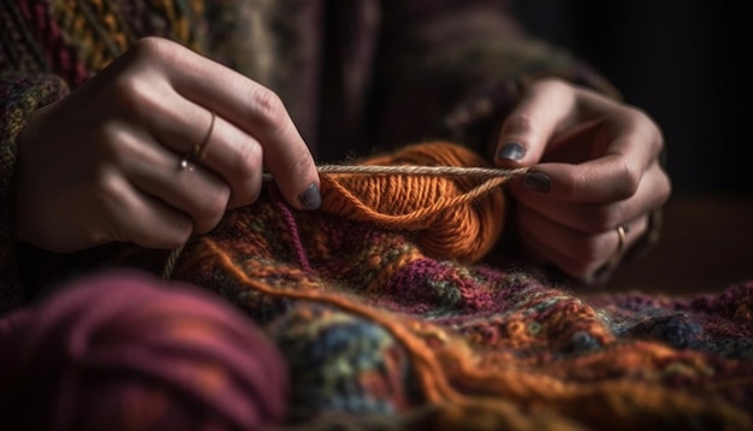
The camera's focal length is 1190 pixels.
Query: Which is the closer of the two, the point at column 0, row 12 or the gold ring at column 199, row 147?
Result: The gold ring at column 199, row 147 is closest.
Query: So how far away from us is the point at column 411, row 281 in this picture? (in metres) No need to be exact.
Result: Maybe 0.42 meters.
Query: What's the camera's distance to the yarn at column 425, row 200? (in metres) No need to be exact.
Result: The camera is 0.45 meters from the yarn at column 425, row 200.
Query: Can you tell if the point at column 541, row 318 is more than 0.2 meters away from the camera? (yes/no)
Result: yes
Query: Quick one: depth of the point at column 39, row 175? (in metres) No need to be exact.
Result: Looks like 0.44 meters.
Query: Next, the distance between the gold ring at column 199, row 147 and the yarn at column 425, row 200. (in metres) No need to be exact.
Result: About 0.09 meters, straight-line.
Query: What distance is there between the point at column 0, row 12 and the point at column 39, row 175? (in metres) No need to be exact.
Result: Close to 0.10 meters.
